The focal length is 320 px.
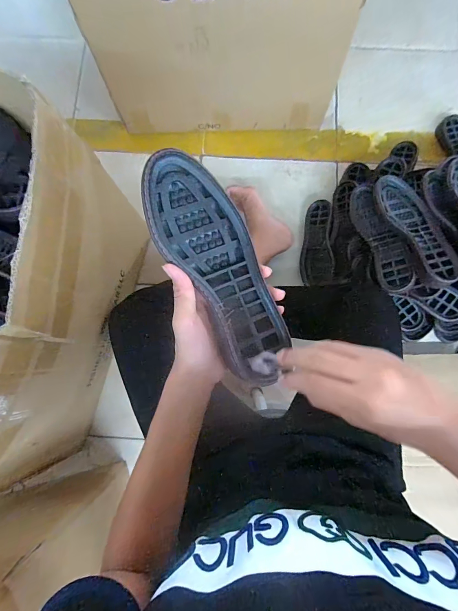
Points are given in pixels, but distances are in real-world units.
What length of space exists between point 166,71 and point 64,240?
53.2 centimetres

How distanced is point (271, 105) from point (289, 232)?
34.5 centimetres

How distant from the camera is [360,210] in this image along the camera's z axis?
71.9cm

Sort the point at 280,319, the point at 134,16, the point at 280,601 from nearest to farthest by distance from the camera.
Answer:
the point at 280,601 < the point at 280,319 < the point at 134,16

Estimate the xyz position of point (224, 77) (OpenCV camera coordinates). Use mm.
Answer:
(-10, -545, 761)

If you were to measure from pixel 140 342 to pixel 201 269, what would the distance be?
337 millimetres

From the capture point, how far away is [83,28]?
64.7cm

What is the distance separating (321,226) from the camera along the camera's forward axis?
2.807 ft

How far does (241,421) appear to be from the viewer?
43.2cm

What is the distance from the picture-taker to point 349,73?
39.43 inches

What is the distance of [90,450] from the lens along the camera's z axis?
0.813 meters

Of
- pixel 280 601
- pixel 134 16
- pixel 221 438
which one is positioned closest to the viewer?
pixel 280 601

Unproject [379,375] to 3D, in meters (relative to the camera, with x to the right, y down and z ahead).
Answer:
(0.115, 0.053, 0.242)

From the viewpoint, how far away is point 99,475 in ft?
2.687

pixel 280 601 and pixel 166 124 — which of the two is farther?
pixel 166 124

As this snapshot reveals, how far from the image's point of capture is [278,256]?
87.4 cm

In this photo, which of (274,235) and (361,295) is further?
(274,235)

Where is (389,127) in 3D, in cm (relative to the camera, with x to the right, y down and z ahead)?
(51.0, -56.4, 100.7)

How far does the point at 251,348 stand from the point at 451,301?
0.609 m

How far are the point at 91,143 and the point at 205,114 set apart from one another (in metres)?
0.345

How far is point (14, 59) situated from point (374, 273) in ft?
4.196

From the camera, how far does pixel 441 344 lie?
0.840m

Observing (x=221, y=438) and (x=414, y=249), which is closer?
(x=221, y=438)
